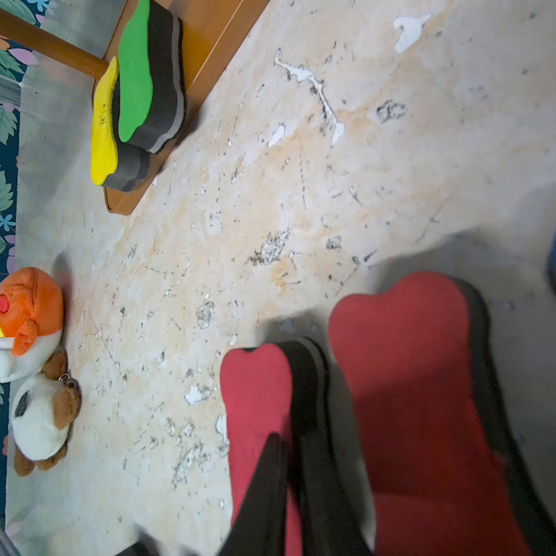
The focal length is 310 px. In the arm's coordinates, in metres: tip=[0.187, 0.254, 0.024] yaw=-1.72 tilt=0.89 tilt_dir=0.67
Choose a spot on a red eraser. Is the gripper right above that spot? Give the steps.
Red eraser: pixel (253, 399)
Where the gripper would land: (323, 428)
Error right in the image ≈ -0.012 m
Error up in the image ≈ 0.011 m
Image right, in the arm's axes = (cos(yaw), sin(yaw)) = (cos(-1.72), sin(-1.72)) = (-0.149, -0.989)
Image up, in the arm's axes = (-sin(yaw), cos(yaw)) = (0.989, -0.149)
Move = error right * image right + error up * image up = -0.012 * (-0.149, -0.989) + 0.011 * (0.989, -0.149) = (0.013, 0.010) m
Goal = tip + move = (0.187, 0.254) + (0.013, 0.010) = (0.200, 0.264) m
Length of the move = sqrt(0.013^2 + 0.010^2) = 0.016 m
Lined up (within 0.02 m)? 0.016 < 0.02, so yes
